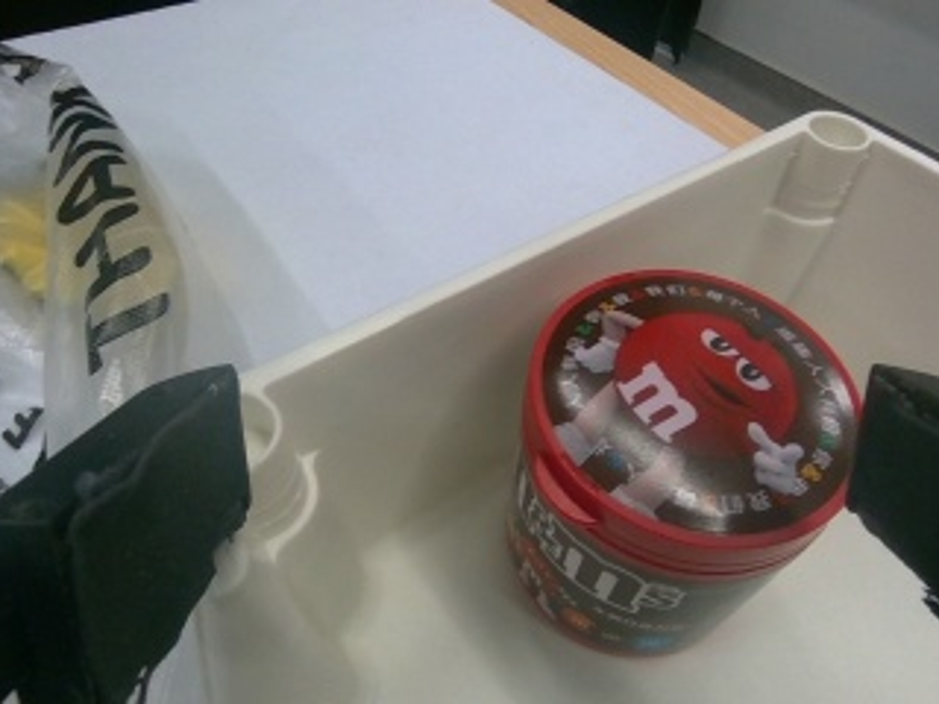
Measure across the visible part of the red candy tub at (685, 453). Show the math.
Actual size ≈ 8.7 cm
Edge pixels: (662, 653), (706, 278)
Apparent size = √((706 − 662)² + (653 − 278)²) = 378 px
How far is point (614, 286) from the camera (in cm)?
13.7
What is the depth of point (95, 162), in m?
0.189
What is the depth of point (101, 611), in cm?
5.5
